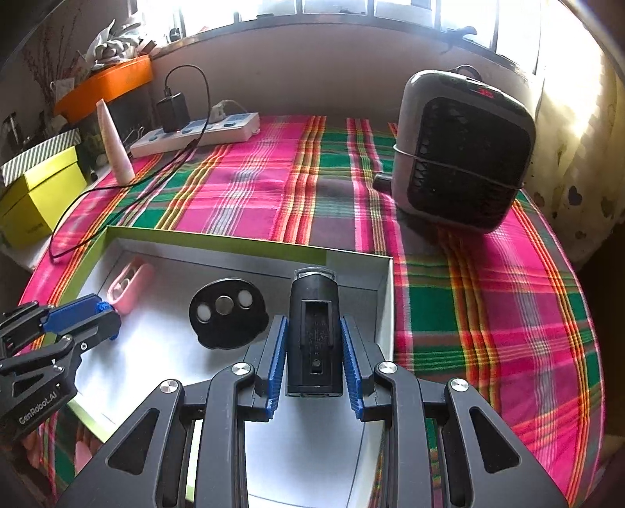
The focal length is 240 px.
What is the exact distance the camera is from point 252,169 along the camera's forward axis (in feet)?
0.852

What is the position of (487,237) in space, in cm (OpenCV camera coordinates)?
(17.5, -2.4, 18.9)

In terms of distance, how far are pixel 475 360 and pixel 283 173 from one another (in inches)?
9.82

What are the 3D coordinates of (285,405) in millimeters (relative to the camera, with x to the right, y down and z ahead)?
(-13, 77, 114)

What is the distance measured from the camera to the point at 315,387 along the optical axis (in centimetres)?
9.4

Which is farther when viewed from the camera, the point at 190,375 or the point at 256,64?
the point at 256,64

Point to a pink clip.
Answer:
(127, 283)

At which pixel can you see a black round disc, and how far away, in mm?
(227, 313), 125 mm

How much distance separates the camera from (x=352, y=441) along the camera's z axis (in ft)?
0.326

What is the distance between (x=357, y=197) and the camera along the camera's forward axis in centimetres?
21.7

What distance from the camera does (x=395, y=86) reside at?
0.361 meters

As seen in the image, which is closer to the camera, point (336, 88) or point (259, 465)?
point (259, 465)

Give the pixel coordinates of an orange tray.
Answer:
(106, 84)

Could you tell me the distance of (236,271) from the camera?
16.5cm

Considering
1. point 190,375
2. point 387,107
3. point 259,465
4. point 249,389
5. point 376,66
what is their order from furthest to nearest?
point 387,107, point 376,66, point 190,375, point 259,465, point 249,389

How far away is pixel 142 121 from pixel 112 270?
0.479 meters

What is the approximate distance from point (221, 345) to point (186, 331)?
3.4cm

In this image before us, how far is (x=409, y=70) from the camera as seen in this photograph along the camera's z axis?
32.7cm

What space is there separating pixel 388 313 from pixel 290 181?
0.578ft

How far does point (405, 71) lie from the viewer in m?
0.331

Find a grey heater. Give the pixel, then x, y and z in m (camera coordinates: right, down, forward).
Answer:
(463, 151), at (0.110, -0.080, 0.134)
